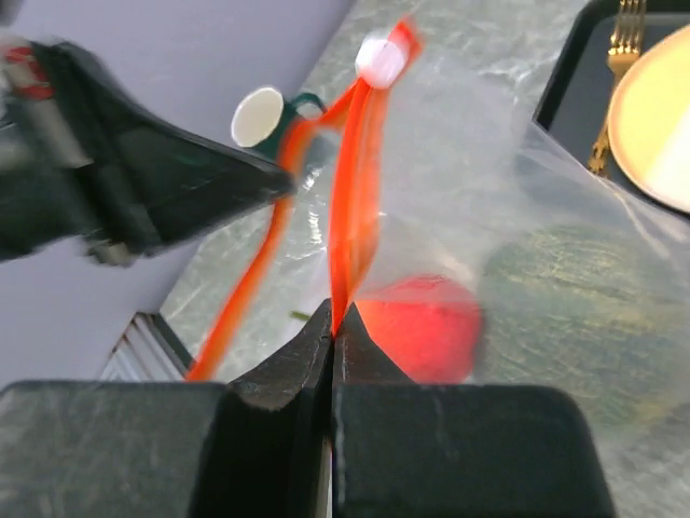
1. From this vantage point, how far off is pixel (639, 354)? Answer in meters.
It's 0.359 m away.
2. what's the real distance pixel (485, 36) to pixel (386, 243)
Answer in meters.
Approximately 0.292 m.
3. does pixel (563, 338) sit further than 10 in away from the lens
Yes.
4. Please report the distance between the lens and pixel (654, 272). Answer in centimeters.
Around 37.2 cm.
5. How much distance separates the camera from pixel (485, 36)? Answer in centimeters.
Close to 53.1 cm.
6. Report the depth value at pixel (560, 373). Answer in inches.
Approximately 15.1 in.
